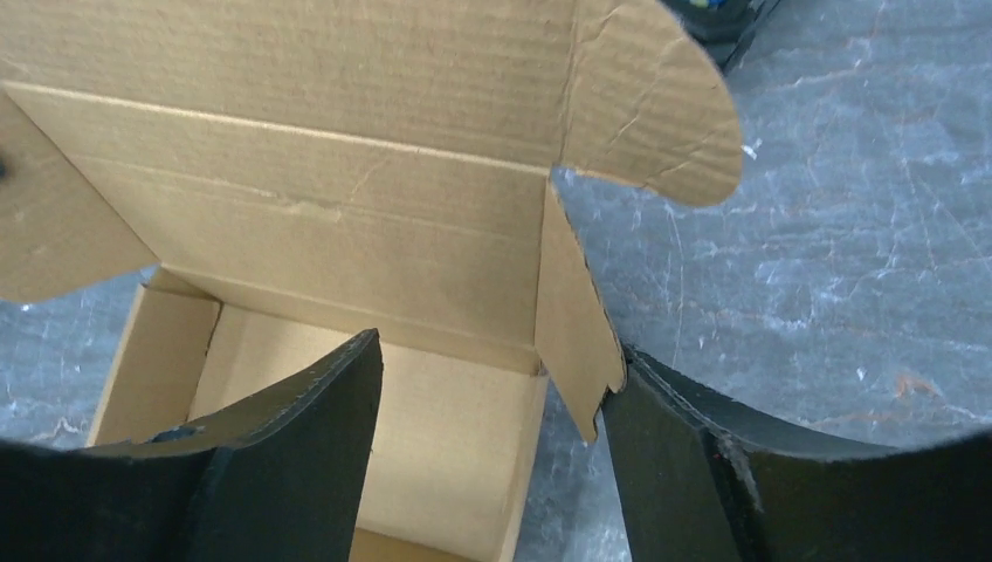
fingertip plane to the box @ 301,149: 33 mm
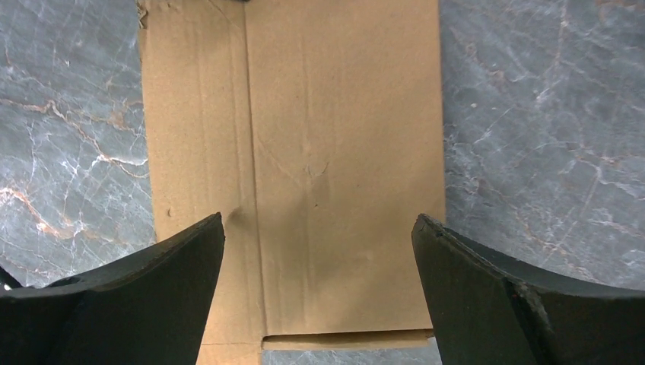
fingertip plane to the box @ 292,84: 51 mm
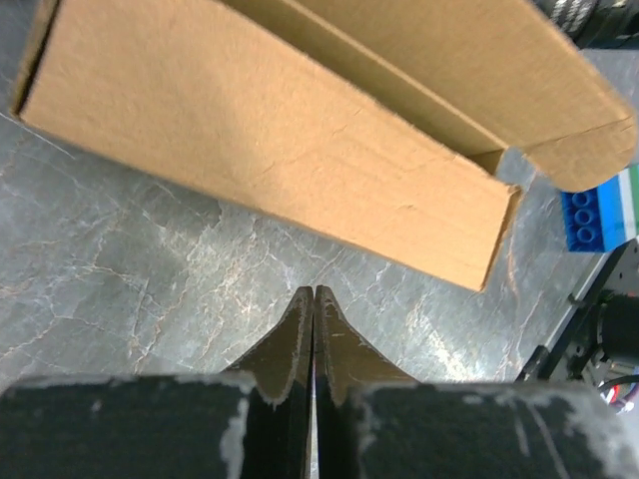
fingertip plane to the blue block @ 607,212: 167 mm
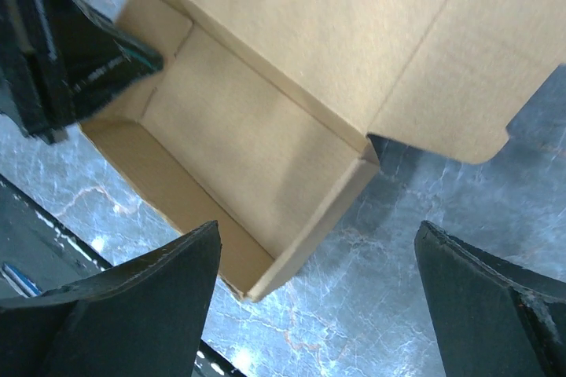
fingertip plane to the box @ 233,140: 93 mm
